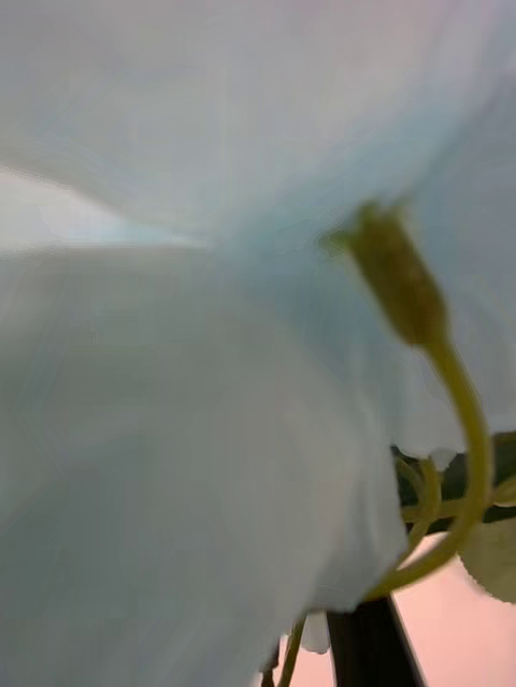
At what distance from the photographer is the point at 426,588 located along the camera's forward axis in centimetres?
41.4

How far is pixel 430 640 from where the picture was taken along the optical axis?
37.7 centimetres

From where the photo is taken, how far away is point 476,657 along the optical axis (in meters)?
0.345

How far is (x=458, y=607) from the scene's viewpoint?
38.2 cm

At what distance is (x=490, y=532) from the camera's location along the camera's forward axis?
1.289ft
